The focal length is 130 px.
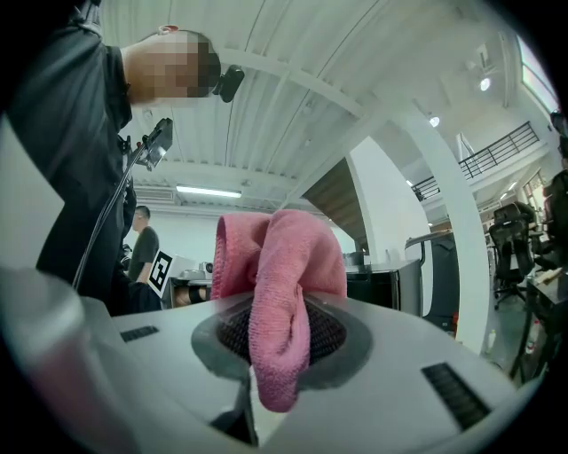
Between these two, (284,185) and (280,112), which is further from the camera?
(284,185)

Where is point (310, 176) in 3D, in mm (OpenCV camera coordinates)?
(475, -820, 2180)

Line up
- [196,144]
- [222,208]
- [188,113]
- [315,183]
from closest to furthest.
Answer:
1. [188,113]
2. [196,144]
3. [315,183]
4. [222,208]

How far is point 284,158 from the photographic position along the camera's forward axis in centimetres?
208.2

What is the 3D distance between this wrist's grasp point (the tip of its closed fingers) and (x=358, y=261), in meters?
2.93

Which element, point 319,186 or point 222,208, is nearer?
point 319,186

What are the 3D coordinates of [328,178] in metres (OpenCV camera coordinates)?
(0.880, -0.861, 2.384)

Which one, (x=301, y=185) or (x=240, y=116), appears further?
(x=301, y=185)

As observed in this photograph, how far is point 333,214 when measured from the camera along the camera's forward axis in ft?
9.99

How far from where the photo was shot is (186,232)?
295.5cm

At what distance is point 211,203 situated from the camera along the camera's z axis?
3380mm

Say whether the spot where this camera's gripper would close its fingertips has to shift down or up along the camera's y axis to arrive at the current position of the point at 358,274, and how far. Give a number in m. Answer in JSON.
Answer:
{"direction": "down", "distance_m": 0.098}

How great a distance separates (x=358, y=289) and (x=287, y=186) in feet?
7.89

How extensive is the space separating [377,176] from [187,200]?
4270mm

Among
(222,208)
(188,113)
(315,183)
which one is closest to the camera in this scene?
(188,113)

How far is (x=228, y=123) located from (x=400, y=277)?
2.05m

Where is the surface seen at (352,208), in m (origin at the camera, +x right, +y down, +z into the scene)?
(1.512, -0.328, 2.668)

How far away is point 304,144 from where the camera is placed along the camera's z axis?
177.0 centimetres

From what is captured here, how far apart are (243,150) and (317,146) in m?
1.13

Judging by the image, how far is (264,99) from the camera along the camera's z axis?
115.0 cm

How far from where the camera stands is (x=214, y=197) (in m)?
3.10

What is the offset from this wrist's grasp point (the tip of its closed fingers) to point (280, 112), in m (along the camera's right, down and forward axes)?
(-0.010, -1.383, 1.209)

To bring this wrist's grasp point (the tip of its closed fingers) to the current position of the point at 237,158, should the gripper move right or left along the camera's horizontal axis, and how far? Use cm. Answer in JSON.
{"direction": "left", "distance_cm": 72.6}

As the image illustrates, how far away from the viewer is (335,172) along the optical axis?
221.6 centimetres

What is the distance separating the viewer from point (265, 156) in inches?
79.57

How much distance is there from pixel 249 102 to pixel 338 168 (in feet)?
5.52

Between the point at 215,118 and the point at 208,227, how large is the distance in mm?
2630
